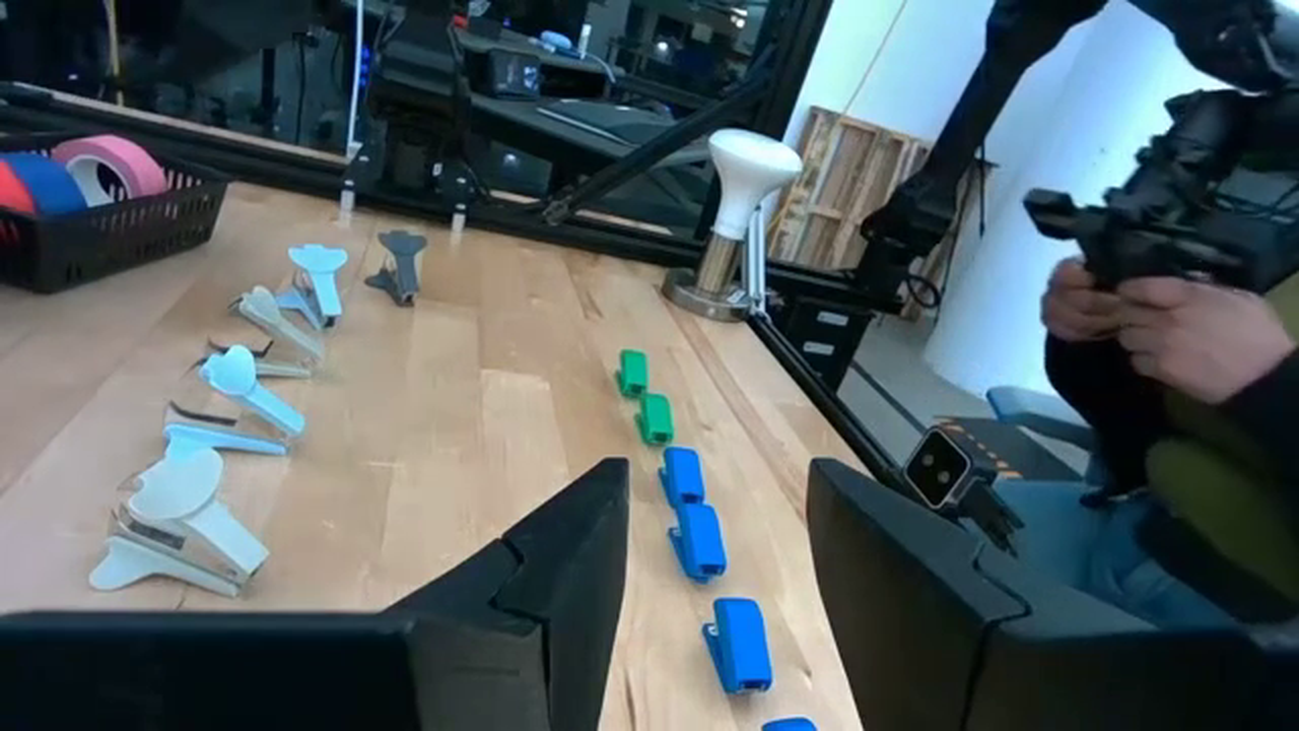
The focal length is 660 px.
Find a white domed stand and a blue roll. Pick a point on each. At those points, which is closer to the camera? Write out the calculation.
White domed stand: at (756, 161), depth: about 63.0 cm
Blue roll: at (47, 179), depth: about 38.9 cm
Comparison: 38.9 < 63.0
Closer: blue roll
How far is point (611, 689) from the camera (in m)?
0.27
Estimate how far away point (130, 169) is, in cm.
45.1
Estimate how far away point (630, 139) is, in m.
1.23
